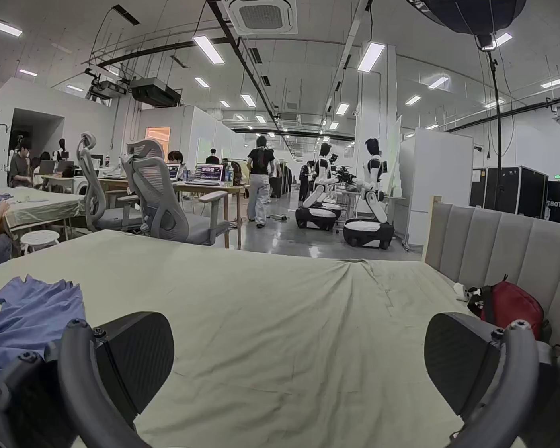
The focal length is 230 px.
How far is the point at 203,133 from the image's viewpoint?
6.965 m

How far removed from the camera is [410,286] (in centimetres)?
82.1

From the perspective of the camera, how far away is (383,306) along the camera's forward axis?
0.689 m

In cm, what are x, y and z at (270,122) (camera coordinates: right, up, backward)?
(-42.0, 375.5, -783.3)

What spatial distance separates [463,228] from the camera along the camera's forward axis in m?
0.777

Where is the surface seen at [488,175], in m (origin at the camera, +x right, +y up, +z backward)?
(3.949, 0.840, -2.986)

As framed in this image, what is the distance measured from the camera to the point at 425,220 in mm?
2822

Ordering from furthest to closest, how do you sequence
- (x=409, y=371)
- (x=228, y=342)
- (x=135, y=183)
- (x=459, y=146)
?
(x=459, y=146) > (x=135, y=183) > (x=228, y=342) > (x=409, y=371)

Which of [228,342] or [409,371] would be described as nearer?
[409,371]

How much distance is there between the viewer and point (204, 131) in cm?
698.3

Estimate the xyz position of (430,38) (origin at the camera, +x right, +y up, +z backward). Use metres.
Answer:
(3.767, 4.671, -3.532)

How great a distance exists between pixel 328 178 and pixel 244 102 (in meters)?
5.524

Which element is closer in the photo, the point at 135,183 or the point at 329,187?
the point at 135,183

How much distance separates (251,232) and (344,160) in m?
4.839

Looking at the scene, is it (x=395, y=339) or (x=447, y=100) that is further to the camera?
(x=447, y=100)

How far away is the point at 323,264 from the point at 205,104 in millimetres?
8099

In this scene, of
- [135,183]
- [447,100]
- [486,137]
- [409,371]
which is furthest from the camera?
[447,100]

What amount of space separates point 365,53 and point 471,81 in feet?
17.058

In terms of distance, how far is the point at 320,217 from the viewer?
3839 mm

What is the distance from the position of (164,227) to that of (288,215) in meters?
3.707

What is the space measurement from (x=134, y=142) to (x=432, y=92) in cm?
837.3

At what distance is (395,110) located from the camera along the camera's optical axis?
200.95 inches

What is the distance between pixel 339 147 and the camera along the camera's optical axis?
7.248 meters
